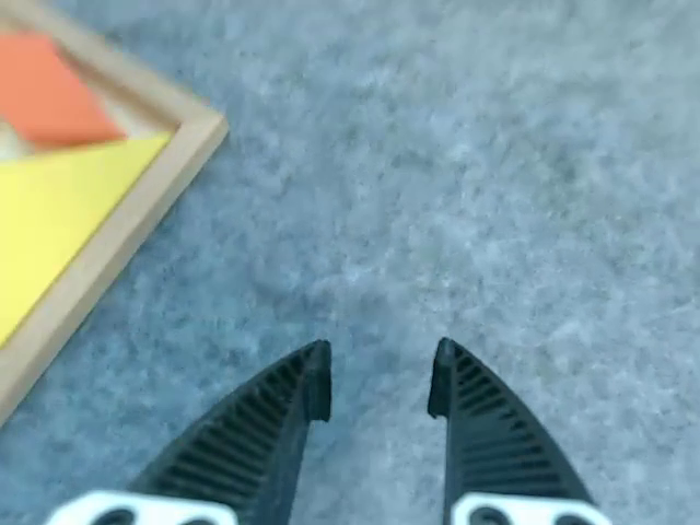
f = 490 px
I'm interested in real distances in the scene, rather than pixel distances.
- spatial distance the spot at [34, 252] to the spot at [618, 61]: 19.8 cm
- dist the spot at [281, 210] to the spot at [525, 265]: 7.9 cm
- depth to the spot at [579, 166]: 16.2 cm
